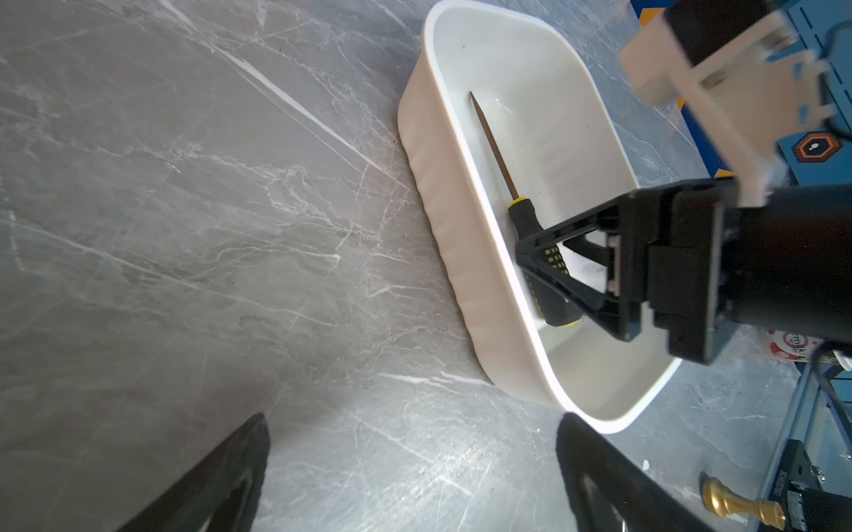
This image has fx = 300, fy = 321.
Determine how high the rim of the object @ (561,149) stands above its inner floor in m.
0.063m
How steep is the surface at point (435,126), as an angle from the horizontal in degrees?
80 deg
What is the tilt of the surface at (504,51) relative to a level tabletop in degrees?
85 deg
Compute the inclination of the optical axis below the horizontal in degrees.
57 deg
